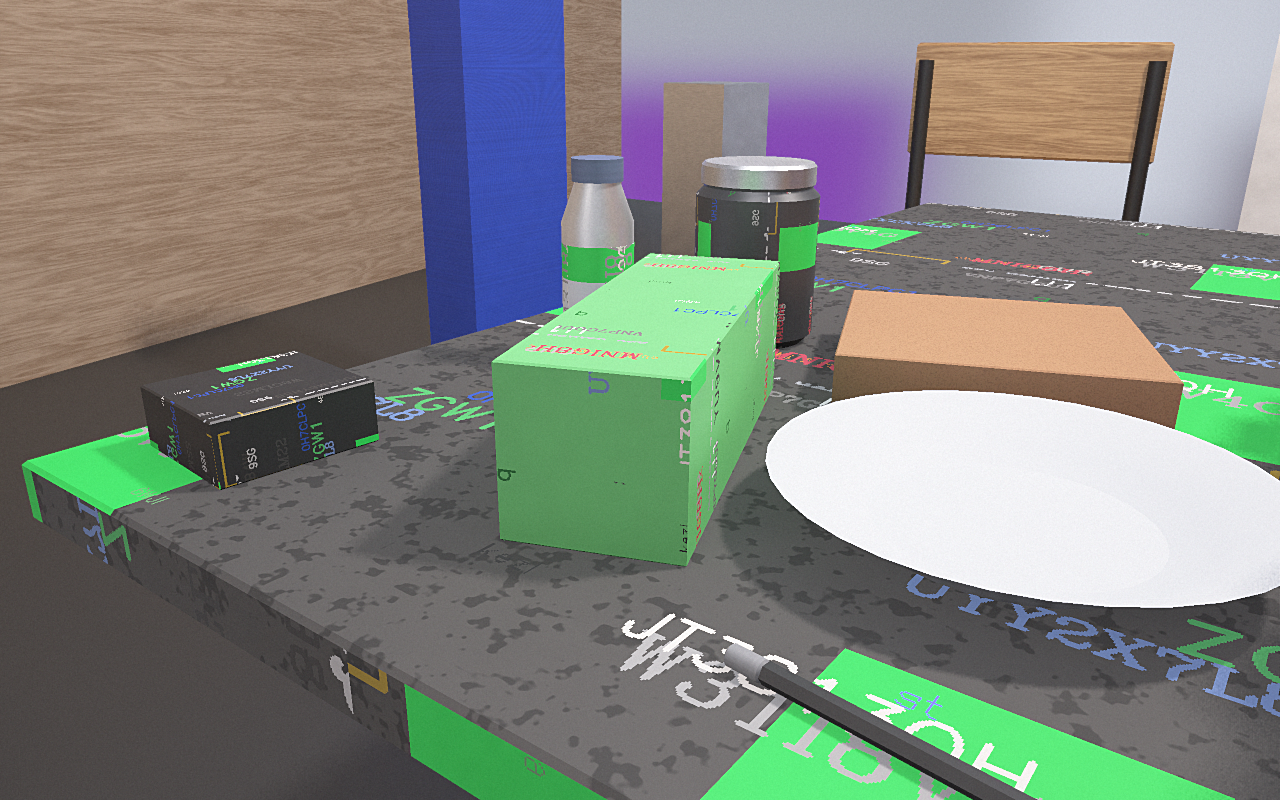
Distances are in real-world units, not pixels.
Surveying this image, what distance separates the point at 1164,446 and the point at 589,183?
317 mm

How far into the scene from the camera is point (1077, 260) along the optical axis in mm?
881

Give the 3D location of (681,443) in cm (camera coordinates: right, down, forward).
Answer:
(1.4, 1.5, 32.6)

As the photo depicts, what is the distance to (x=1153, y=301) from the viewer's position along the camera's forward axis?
730 millimetres

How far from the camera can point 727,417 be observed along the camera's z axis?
394 mm

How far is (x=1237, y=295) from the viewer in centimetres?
75.1

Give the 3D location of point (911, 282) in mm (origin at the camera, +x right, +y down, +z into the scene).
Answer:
(225, -97, 789)

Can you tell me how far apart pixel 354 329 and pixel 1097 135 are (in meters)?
2.21

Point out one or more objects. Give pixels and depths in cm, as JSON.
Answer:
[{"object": "box", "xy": [1003, 352], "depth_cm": 49.1}]

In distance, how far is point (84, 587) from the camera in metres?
1.55

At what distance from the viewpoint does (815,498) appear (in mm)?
360

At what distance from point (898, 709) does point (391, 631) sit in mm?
156

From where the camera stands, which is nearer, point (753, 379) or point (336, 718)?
point (753, 379)

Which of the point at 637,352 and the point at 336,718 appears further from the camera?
the point at 336,718

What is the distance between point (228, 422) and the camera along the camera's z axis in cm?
39.5

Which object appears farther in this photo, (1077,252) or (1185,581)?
(1077,252)

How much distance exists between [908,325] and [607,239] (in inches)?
6.99

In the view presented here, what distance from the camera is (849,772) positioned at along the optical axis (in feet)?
0.80
